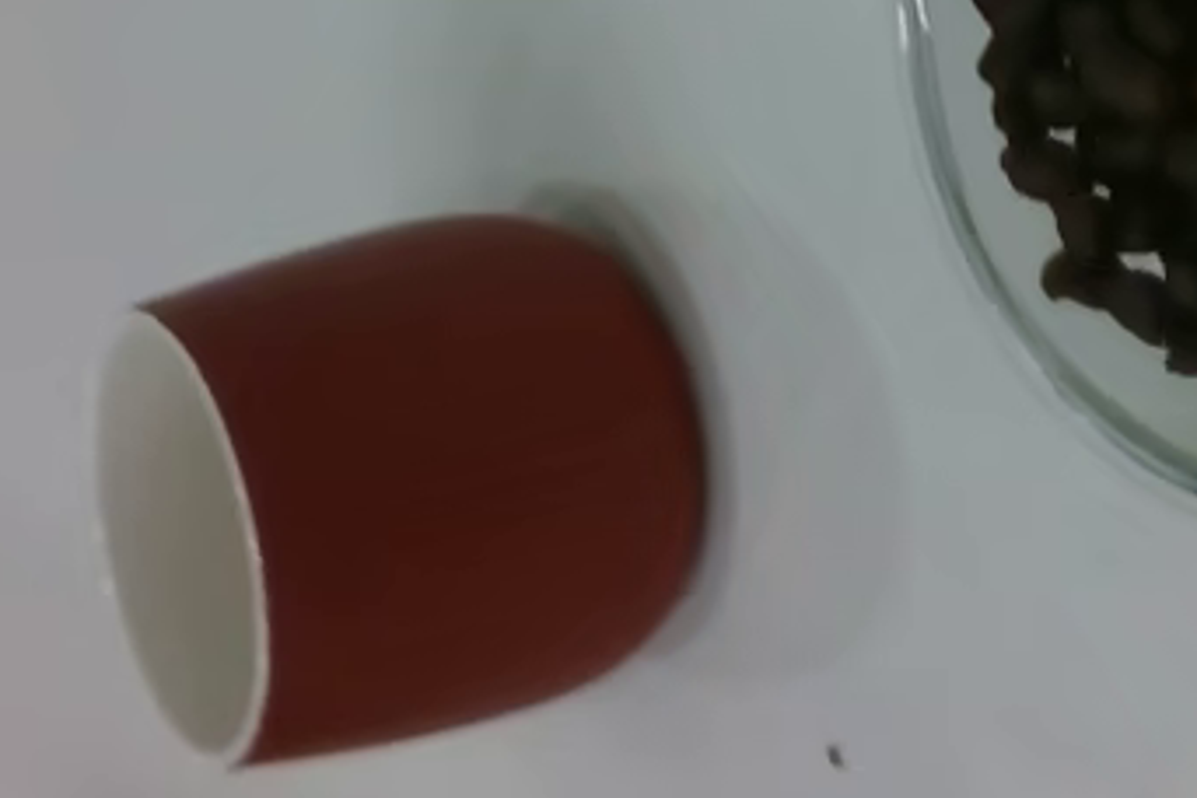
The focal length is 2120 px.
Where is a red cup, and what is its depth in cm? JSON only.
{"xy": [404, 456], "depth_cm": 35.2}
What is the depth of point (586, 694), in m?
0.44
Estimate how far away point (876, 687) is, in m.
0.36
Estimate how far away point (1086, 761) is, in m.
0.32
